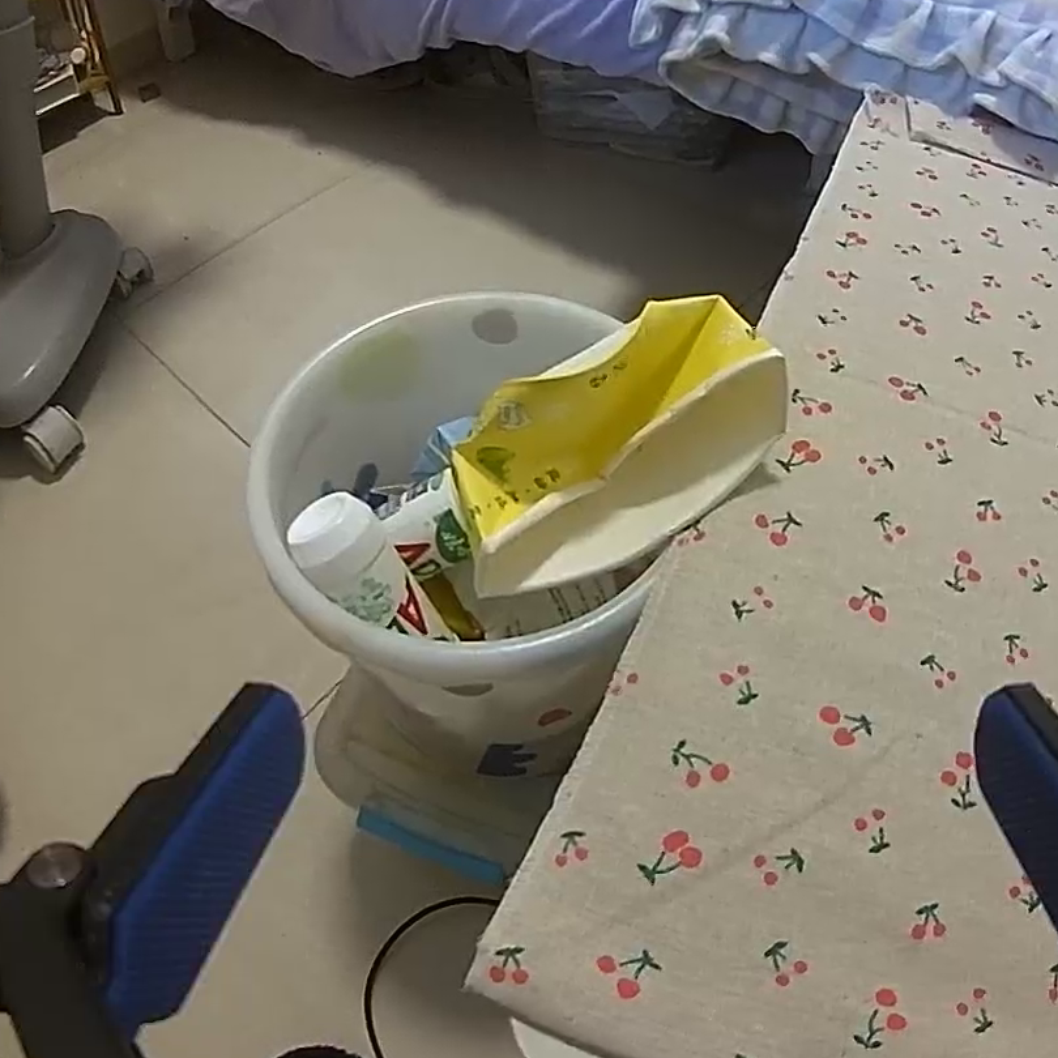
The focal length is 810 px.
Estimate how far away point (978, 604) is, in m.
0.262
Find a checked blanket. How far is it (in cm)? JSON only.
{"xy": [997, 0], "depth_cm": 45.4}
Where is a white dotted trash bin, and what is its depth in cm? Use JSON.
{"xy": [359, 432], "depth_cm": 37.1}
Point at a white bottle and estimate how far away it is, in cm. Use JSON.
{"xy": [342, 544], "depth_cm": 28.3}
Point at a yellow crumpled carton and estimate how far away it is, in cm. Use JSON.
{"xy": [619, 443], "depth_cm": 28.8}
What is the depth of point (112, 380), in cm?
75.6
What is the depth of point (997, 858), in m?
0.203
